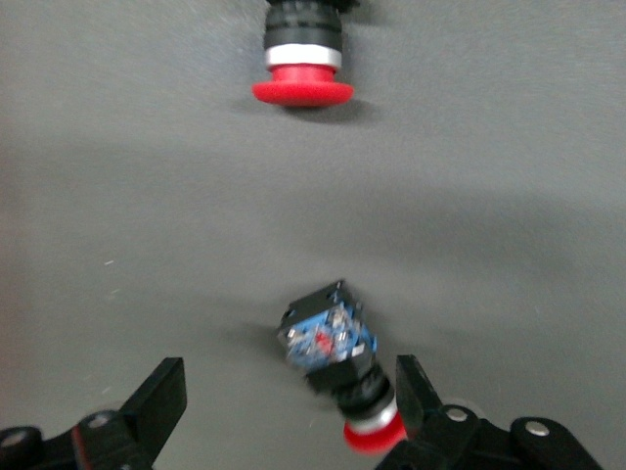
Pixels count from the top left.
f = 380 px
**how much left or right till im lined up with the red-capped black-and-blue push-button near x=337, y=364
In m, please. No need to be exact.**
Should be 0.02 metres to the right.

